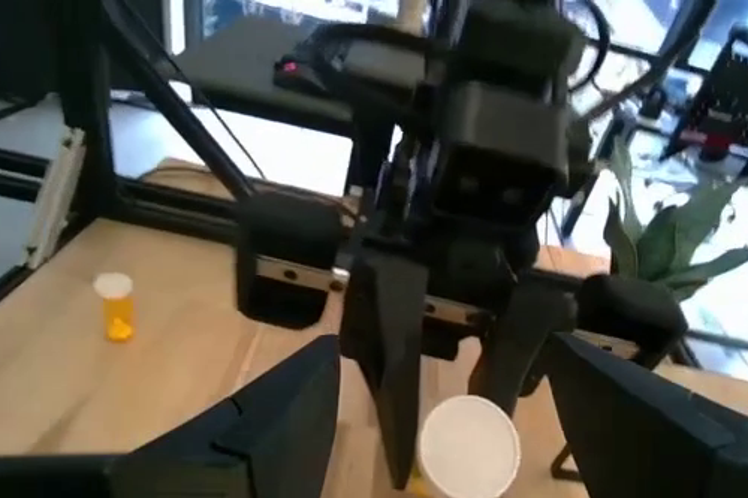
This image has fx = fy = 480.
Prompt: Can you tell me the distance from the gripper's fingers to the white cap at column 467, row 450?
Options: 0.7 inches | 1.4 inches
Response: 1.4 inches

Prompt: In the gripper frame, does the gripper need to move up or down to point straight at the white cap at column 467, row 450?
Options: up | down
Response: down

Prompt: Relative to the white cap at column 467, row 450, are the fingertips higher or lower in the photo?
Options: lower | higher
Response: higher

